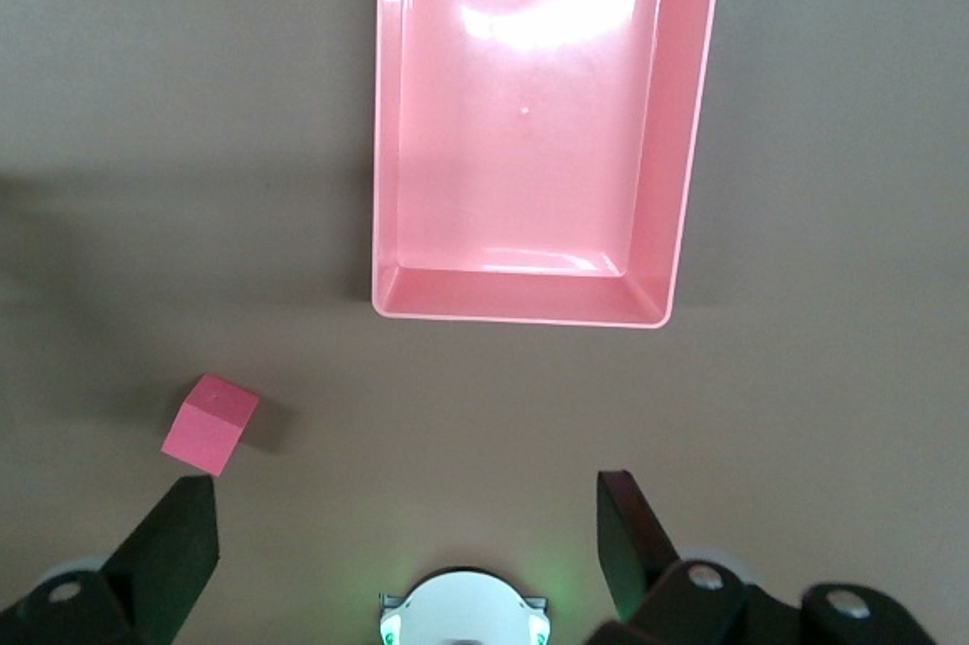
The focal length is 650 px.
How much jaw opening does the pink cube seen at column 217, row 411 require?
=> ~6.0 centimeters.
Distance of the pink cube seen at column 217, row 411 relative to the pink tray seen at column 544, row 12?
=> ~47.1 centimeters.
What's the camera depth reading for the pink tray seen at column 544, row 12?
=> ~55.3 centimeters.
